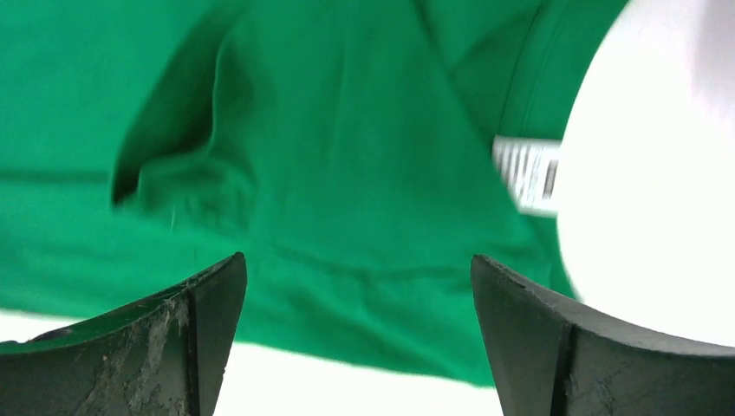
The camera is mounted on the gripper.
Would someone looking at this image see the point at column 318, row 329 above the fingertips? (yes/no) No.
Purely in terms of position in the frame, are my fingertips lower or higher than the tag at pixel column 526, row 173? Lower.
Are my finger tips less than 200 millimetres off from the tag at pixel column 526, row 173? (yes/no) Yes.
